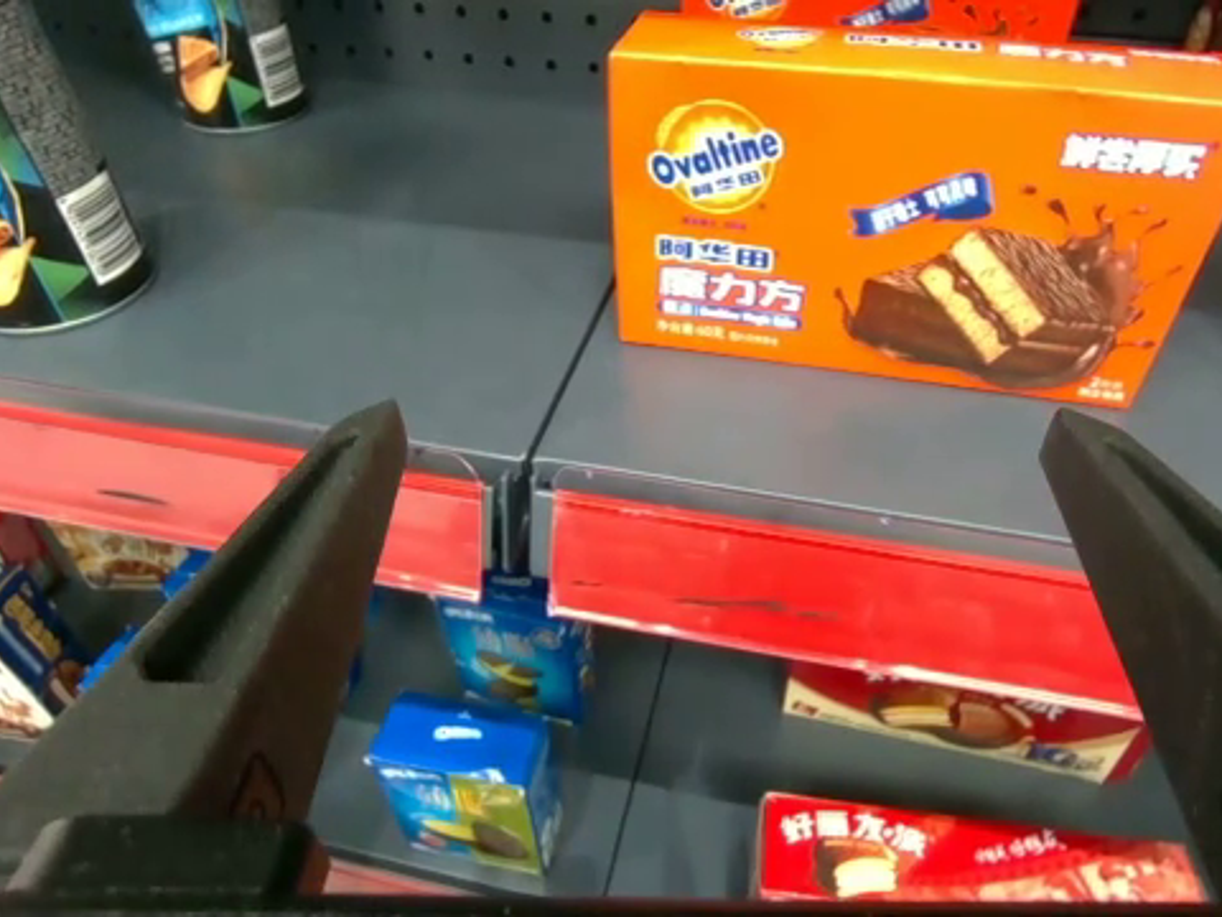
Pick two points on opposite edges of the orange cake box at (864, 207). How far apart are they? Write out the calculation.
Physical size ≈ 17.2 cm
Endpoints: (613, 190), (1215, 233)
Apparent size = √((1215 − 613)² + (233 − 190)²) = 604 px
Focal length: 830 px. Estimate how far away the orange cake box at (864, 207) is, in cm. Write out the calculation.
Depth = focal length × physical size / apparent size = 830 × 17.2 / 604 = 23.6 cm
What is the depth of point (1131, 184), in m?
0.223
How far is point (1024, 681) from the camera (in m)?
0.239
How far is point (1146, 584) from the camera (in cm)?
9.6
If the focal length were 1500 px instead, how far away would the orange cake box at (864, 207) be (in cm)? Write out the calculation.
Depth = focal length × physical size / apparent size = 1500 × 17.2 / 604 = 42.7 cm
